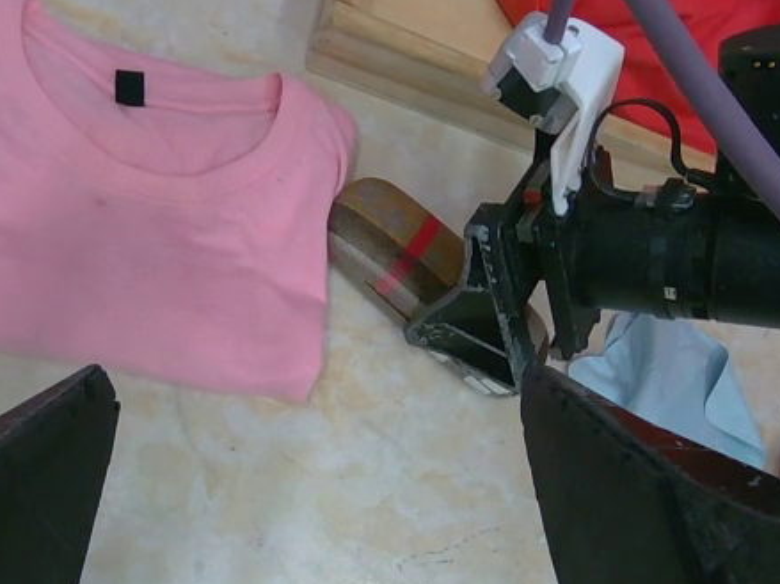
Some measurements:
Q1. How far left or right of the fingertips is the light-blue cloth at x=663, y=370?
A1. Right by 22.8 cm

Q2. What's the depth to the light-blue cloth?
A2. 45.7 cm

